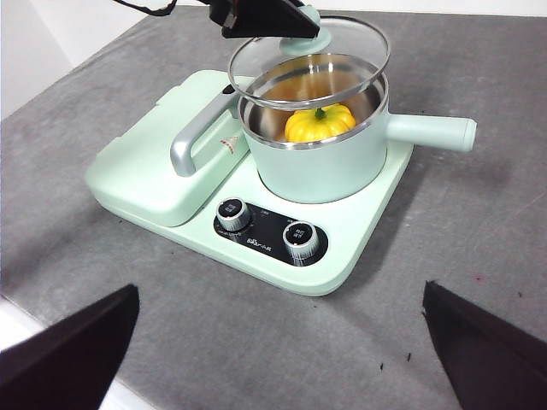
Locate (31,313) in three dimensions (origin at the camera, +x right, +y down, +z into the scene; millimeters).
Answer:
(-302, 134, 469)

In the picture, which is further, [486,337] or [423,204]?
[423,204]

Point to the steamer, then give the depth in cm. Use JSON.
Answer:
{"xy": [316, 171], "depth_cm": 37.9}

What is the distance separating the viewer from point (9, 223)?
589mm

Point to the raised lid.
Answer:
(342, 51)

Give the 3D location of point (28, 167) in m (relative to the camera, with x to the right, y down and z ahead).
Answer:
(-0.441, -0.063, 0.678)

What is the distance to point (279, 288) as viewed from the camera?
0.386m

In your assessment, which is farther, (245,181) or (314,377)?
(245,181)

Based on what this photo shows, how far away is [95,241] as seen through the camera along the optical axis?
1.728ft

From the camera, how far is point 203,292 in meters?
0.438

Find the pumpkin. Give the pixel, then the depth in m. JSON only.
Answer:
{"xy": [319, 124], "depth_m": 0.429}

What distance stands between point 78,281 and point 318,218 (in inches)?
12.45

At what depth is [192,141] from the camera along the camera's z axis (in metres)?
0.432

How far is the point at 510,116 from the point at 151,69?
0.681m

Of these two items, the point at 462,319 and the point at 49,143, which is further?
the point at 49,143

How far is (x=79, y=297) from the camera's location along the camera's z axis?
47.0cm

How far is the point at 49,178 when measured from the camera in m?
0.644

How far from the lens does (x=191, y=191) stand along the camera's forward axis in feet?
1.416

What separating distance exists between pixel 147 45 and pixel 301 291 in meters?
0.786

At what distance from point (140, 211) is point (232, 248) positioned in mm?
124
